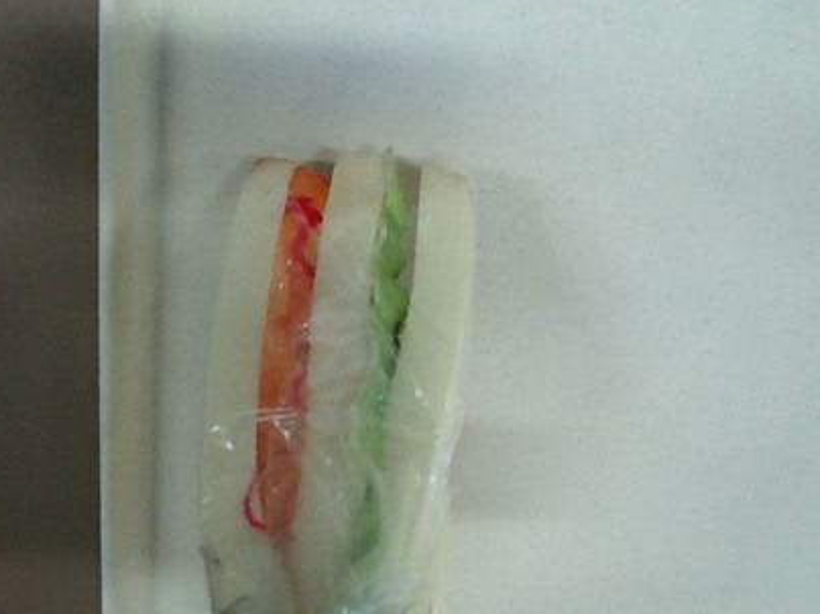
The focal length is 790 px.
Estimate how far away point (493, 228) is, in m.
0.197
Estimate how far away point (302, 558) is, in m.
0.120
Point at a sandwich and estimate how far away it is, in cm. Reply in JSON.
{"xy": [334, 407], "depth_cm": 13.1}
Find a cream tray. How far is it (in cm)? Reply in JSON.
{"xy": [757, 224], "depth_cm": 20.0}
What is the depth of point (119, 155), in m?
0.189
